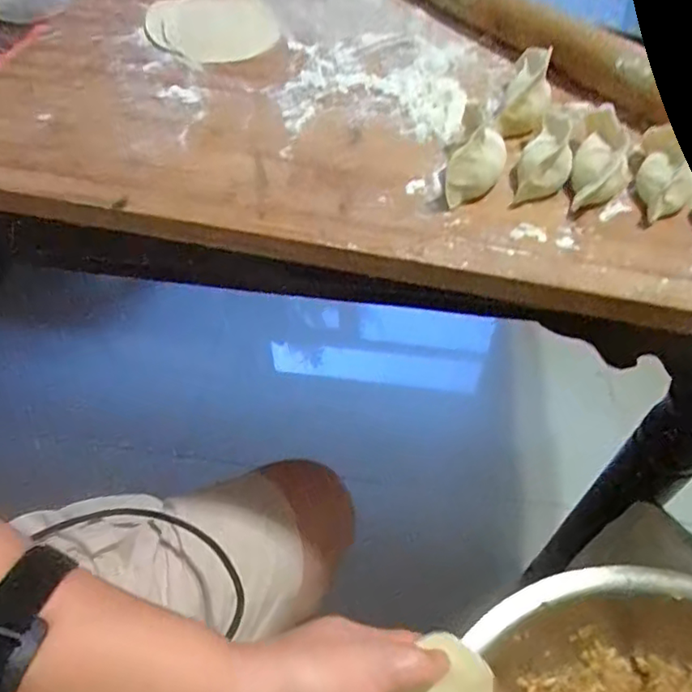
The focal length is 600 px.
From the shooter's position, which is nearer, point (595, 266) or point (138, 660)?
point (138, 660)

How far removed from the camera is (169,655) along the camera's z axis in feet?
0.83

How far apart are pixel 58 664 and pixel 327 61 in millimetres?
387

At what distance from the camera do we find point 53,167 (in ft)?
1.15

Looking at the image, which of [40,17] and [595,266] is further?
[40,17]

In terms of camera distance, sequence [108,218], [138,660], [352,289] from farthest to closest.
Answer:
[352,289] → [108,218] → [138,660]

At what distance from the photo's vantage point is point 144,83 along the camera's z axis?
40.3cm

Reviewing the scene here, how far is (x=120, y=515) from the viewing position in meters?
0.46

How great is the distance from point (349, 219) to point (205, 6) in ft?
0.91

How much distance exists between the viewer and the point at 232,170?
0.34 metres

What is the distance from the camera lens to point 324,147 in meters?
0.35

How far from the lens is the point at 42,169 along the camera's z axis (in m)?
0.35

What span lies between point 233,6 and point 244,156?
0.20 meters

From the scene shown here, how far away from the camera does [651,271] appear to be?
296 mm

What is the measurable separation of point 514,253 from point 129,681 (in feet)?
0.86

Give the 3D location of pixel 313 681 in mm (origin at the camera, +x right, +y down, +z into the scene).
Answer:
(-14, 148, 263)

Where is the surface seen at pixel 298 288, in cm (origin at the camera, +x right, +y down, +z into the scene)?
(-3.6, -4.3, 44.7)

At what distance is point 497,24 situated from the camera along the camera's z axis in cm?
42.1

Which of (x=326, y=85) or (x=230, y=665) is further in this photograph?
(x=326, y=85)

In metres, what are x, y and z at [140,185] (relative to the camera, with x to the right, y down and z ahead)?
(-0.117, -0.092, 0.339)

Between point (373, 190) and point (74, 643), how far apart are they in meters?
0.26

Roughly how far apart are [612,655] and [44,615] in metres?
0.41

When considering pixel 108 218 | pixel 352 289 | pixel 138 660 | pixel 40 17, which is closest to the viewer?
pixel 138 660
